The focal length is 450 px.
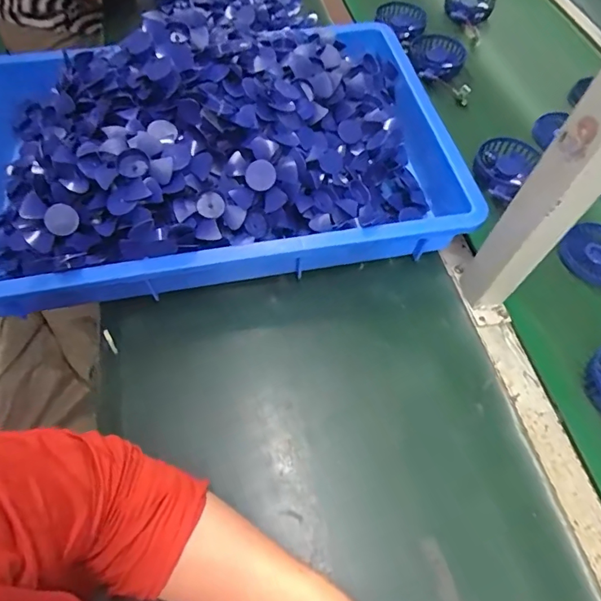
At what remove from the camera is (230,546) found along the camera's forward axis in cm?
36.0

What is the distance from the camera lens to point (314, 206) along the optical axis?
490 mm

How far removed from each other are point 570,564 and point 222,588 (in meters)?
0.281

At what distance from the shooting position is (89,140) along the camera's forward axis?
0.466 metres

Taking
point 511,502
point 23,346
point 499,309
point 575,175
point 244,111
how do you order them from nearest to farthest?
point 575,175 → point 511,502 → point 244,111 → point 499,309 → point 23,346

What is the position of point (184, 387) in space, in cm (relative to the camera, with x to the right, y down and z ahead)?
(-12.3, 9.1, 48.1)

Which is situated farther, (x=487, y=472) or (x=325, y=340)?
(x=325, y=340)

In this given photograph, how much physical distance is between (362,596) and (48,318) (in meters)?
0.958

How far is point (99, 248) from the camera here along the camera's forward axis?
1.486ft

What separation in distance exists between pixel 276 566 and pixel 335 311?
0.253m

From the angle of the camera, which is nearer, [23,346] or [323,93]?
[323,93]

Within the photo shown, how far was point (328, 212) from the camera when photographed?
49.7cm

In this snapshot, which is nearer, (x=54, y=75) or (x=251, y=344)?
(x=251, y=344)

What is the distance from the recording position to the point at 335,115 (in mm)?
537

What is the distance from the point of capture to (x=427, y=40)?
726 mm

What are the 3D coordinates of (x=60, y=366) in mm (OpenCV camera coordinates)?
(-570, 154, 1062)

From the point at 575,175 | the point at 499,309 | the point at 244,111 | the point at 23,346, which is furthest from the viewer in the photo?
the point at 23,346

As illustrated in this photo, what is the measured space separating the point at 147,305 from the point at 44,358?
73.2cm

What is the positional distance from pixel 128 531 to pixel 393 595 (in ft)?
0.728

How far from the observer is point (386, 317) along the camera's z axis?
0.516 m

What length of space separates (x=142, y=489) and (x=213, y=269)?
20.6cm

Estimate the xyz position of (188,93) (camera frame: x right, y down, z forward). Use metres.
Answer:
(-0.125, -0.230, 0.475)

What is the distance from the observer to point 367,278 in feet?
1.757
